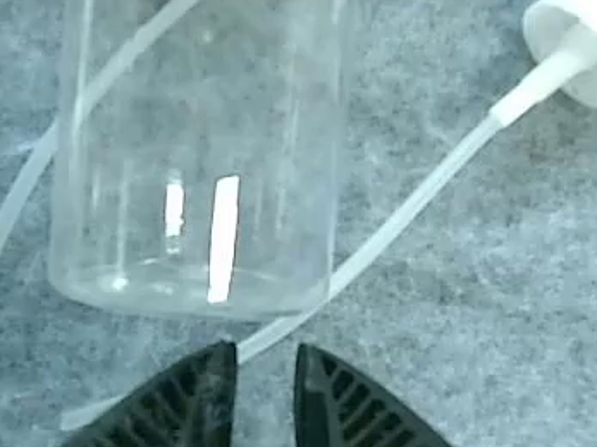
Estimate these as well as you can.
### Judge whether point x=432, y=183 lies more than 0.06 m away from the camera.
yep

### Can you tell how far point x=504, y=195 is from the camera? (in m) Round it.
0.14 m

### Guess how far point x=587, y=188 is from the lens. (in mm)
139 mm

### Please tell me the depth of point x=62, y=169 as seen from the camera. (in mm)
136 mm

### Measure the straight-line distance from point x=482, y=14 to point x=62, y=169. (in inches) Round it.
3 in

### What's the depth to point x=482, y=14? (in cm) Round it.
14 cm

